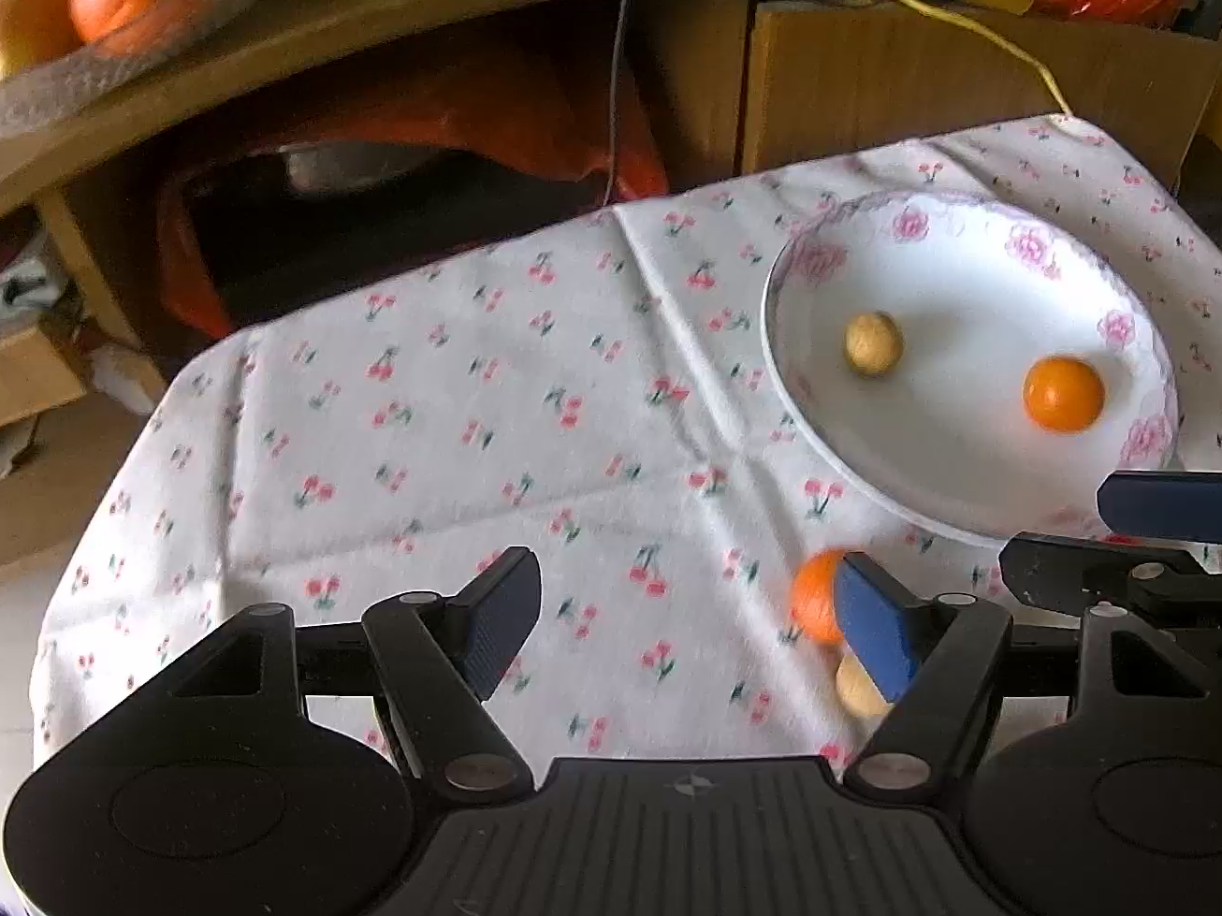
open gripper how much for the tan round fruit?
2.4 cm.
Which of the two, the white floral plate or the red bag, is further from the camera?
The red bag.
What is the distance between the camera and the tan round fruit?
26.3 cm.
